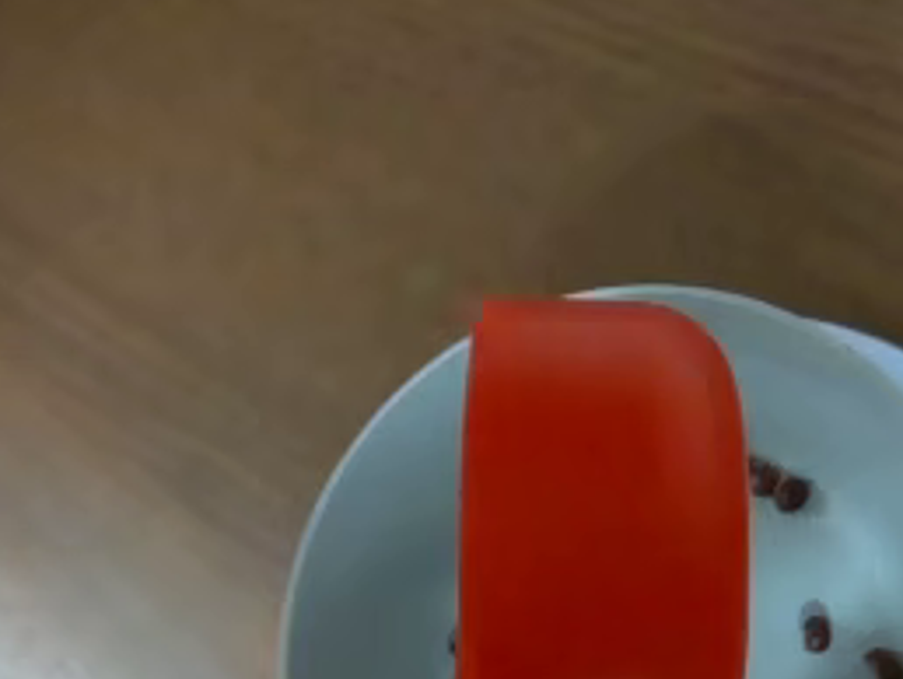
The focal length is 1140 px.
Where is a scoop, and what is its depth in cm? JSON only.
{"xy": [603, 449], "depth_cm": 10.2}
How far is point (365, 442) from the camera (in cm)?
21.1
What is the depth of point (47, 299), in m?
0.390
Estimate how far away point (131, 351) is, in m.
0.366
